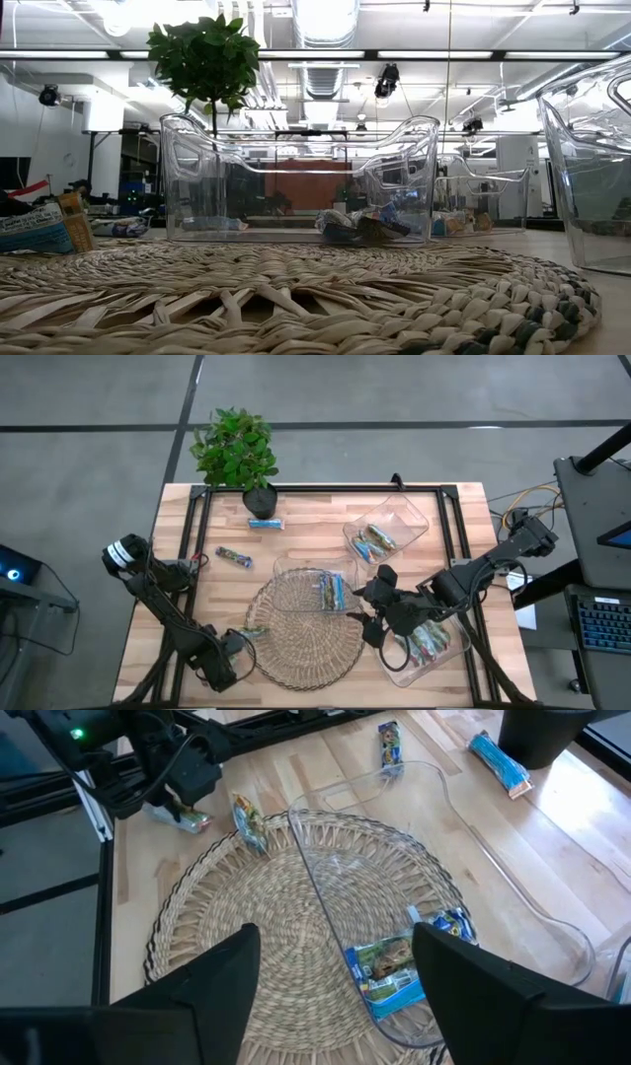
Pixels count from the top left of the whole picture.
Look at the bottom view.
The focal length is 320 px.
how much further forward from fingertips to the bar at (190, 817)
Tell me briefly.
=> 0.377 m ahead.
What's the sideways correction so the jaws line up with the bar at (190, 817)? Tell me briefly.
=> Roughly 0.192 m left for the bar at (190, 817).
